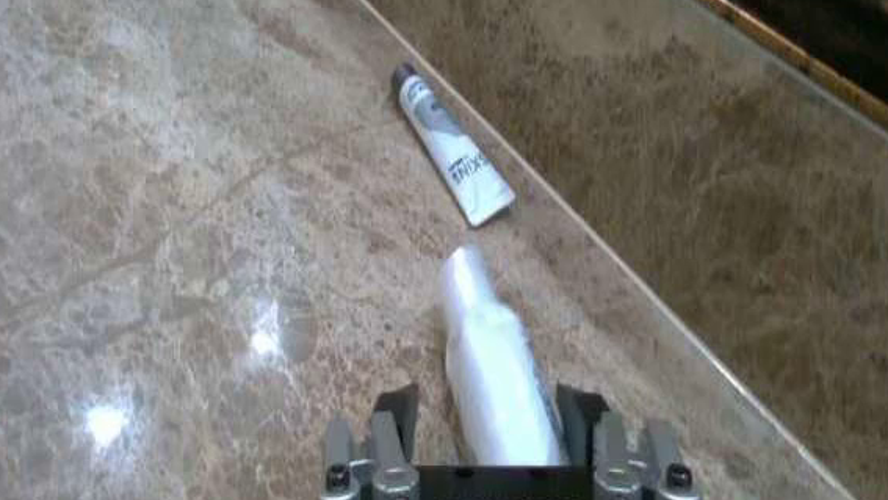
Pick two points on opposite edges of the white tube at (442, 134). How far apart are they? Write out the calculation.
Physical size ≈ 11.3 cm
Edge pixels: (397, 67), (495, 213)
Size in the image = √((495 - 397)² + (213 - 67)²) = 176 px
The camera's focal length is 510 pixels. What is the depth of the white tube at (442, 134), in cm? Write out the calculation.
Depth = focal length · physical size / size in the image = 510 · 11.3 / 176 = 32.7 cm
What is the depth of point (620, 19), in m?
0.286
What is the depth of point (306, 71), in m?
0.375
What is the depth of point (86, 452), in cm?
19.4
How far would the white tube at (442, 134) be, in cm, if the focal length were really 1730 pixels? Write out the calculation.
Depth = focal length · physical size / size in the image = 1730 · 11.3 / 176 = 111.1 cm
